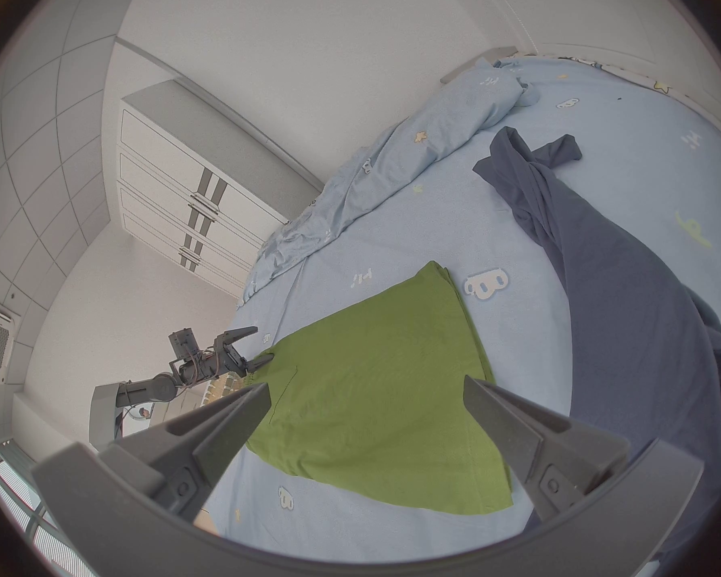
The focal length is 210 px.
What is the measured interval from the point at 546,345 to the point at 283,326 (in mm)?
556

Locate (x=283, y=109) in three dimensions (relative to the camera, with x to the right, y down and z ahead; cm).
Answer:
(-53.1, -121.7, 109.5)

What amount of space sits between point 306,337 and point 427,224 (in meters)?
0.305

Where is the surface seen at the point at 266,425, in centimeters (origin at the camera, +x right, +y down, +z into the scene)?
(-15.9, 23.4, 30.1)

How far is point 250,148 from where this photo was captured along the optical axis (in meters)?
1.215

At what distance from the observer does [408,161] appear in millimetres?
434

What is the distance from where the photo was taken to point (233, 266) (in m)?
1.816

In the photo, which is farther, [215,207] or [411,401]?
[215,207]

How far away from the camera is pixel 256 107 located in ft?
3.518

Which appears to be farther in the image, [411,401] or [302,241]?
[302,241]

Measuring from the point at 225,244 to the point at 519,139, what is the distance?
1925mm

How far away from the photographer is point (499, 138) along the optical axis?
187 mm

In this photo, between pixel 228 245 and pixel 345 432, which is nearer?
pixel 345 432

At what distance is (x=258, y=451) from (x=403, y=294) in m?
0.358

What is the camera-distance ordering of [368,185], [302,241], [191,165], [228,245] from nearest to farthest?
1. [368,185]
2. [302,241]
3. [191,165]
4. [228,245]

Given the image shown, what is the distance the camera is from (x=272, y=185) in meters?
1.275

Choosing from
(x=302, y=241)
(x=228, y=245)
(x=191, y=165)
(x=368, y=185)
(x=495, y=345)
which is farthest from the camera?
(x=228, y=245)

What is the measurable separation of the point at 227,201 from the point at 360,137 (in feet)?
3.280

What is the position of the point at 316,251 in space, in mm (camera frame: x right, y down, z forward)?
(-142, -118, 662)

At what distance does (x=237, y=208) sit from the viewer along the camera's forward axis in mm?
1239

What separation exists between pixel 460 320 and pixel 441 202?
22.8cm

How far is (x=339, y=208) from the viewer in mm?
583

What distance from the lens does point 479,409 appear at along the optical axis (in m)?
0.075
